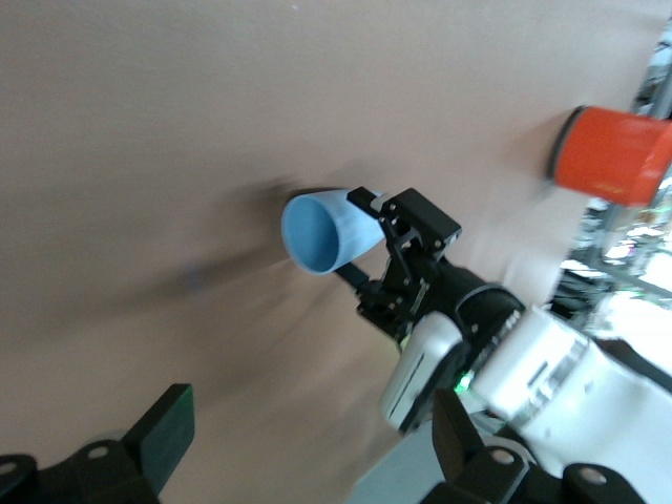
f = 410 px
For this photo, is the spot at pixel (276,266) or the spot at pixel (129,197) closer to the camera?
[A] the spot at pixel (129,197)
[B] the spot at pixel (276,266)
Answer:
[A] the spot at pixel (129,197)
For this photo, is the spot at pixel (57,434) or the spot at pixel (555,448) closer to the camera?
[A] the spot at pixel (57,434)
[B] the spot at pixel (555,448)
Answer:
[B] the spot at pixel (555,448)
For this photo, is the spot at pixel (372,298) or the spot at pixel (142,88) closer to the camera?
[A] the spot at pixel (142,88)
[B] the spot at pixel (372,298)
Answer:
[A] the spot at pixel (142,88)
